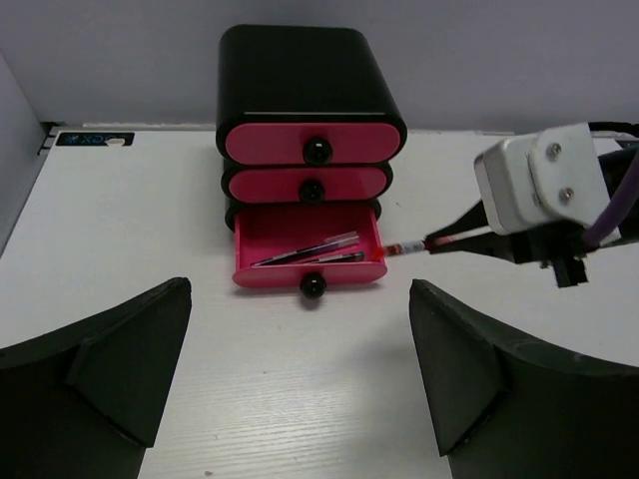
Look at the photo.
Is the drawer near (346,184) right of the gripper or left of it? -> Right.
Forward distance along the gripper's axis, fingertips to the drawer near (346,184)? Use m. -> 0.252 meters.
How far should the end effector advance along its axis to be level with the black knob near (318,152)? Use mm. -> 230 millimeters.
